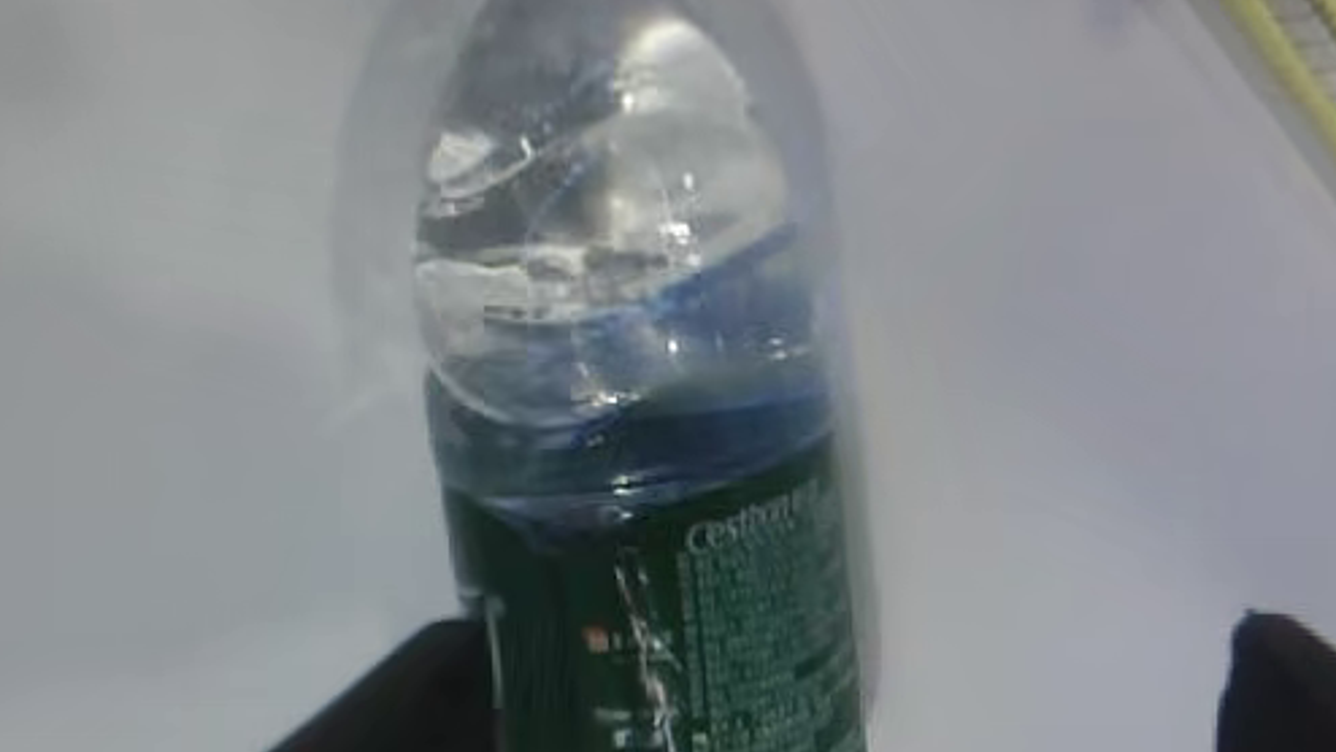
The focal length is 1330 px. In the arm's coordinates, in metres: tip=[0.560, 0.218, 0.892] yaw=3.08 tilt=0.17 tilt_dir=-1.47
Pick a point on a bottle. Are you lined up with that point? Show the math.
Bottle: pixel (623, 304)
Going straight down, the gripper lands at: (865, 410)
Offset right in the image ≈ -0.034 m
Offset up in the image ≈ 0.026 m
Image right, in the arm's axes = (cos(yaw), sin(yaw)) = (cos(3.08), sin(3.08)) = (-0.998, 0.062)
Image up, in the arm's axes = (-sin(yaw), cos(yaw)) = (-0.062, -0.998)
Move = offset right * image right + offset up * image up = -0.034 * (-0.998, 0.062) + 0.026 * (-0.062, -0.998) = (0.032, -0.028) m
Target = tip + move = (0.560, 0.218) + (0.032, -0.028) = (0.592, 0.190) m
Length of the move = sqrt(0.032^2 + (-0.028)^2) = 0.043 m
Lined up (within 0.02 m)? 0.043 >= 0.02, so no
